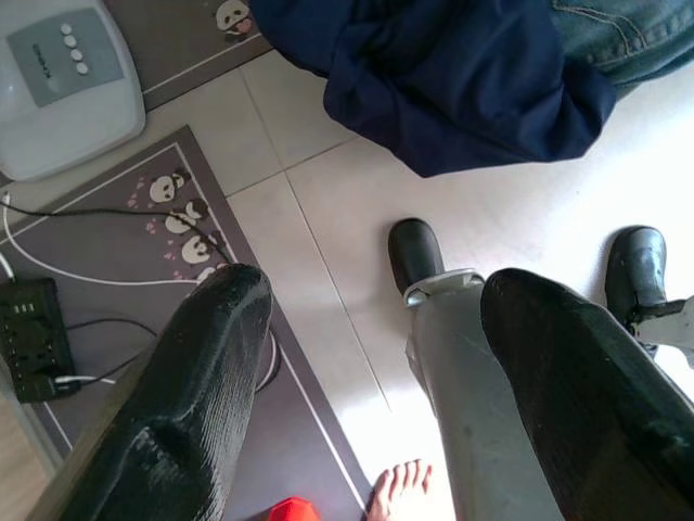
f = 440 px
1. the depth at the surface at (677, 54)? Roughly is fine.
29 cm.
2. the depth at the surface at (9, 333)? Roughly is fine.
67 cm.
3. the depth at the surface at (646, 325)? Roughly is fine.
57 cm.
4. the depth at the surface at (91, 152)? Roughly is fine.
64 cm.
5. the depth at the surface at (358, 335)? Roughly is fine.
68 cm.
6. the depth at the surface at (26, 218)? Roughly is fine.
69 cm.
